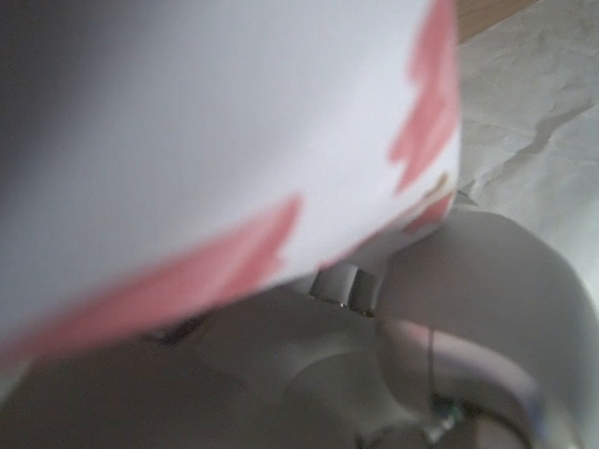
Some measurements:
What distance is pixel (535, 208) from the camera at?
about 0.388 meters
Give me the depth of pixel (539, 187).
about 0.394 meters
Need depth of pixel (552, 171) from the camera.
about 0.394 meters
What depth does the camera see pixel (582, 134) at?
about 0.396 meters
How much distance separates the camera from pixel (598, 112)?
about 0.399 meters
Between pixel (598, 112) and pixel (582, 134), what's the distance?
about 0.051 meters
